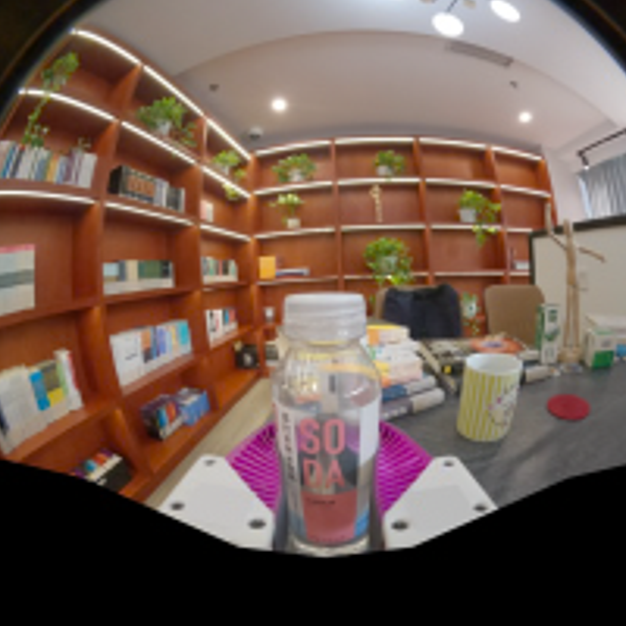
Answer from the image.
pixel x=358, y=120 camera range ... 2.0 metres
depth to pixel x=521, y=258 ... 2.1 metres
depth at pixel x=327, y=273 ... 2.5 metres
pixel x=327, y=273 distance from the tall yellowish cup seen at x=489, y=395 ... 2.3 metres
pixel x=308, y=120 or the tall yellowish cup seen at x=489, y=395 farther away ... pixel x=308, y=120
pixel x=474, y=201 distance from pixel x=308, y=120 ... 1.7 metres
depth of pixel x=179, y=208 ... 1.6 metres
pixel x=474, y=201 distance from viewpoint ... 2.0 metres
